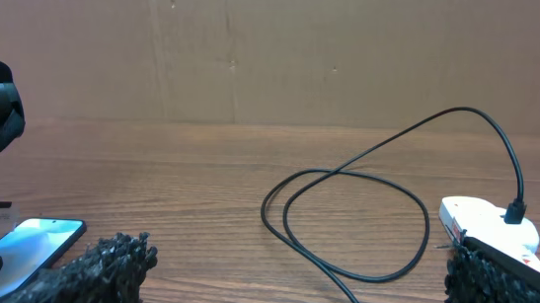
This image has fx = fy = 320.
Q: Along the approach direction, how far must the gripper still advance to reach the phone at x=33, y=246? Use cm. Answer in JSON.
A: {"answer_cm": 17.6}
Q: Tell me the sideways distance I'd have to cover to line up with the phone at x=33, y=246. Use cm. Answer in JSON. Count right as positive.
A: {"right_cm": -27.8}
